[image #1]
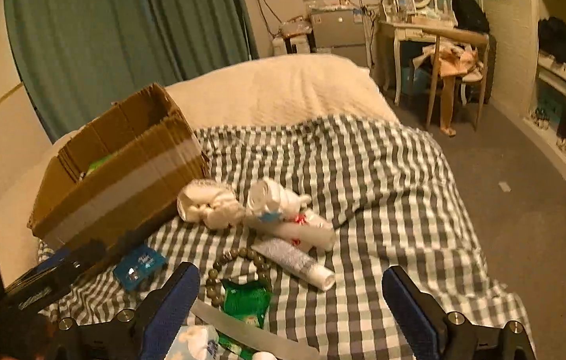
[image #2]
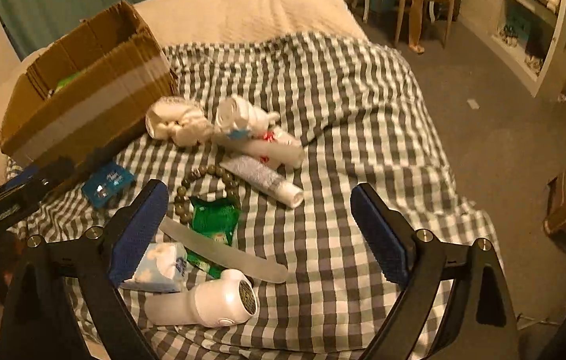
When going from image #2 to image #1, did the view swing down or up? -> up
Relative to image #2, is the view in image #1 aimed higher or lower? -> higher
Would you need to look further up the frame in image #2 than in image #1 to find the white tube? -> yes
